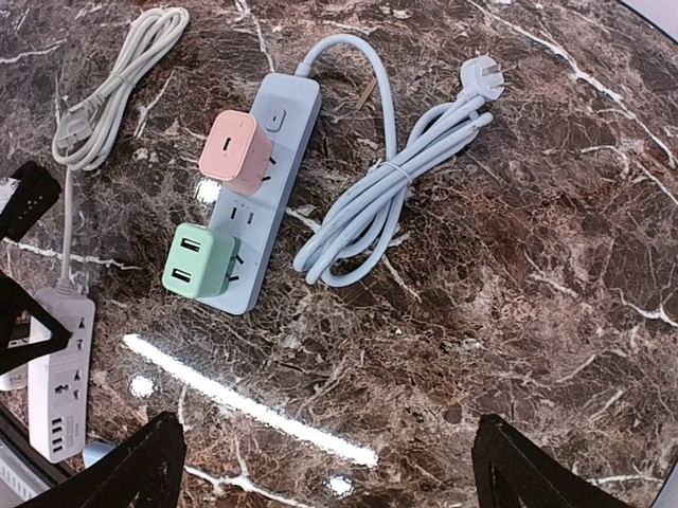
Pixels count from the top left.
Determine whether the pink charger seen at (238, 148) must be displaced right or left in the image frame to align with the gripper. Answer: right
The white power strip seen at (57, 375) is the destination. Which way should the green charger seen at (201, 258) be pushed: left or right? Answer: left
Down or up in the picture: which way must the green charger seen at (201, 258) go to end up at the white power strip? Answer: down
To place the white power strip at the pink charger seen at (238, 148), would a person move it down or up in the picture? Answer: up
